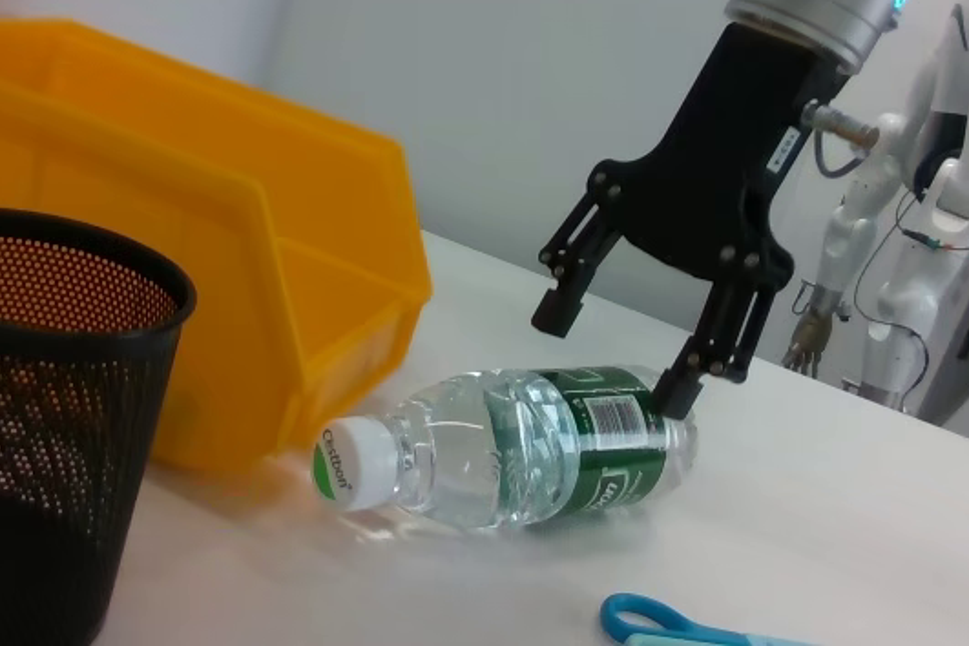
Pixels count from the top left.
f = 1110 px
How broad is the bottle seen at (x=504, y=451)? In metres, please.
Something like 0.061 metres.
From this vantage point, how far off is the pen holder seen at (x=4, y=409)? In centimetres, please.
27.1 centimetres, roughly.
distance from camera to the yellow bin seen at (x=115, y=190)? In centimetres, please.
About 38.8 centimetres.
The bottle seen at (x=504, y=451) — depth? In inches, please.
Maybe 16.4 inches.
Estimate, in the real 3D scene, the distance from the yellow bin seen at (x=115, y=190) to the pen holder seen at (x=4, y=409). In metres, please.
Around 0.130 metres, point to point.
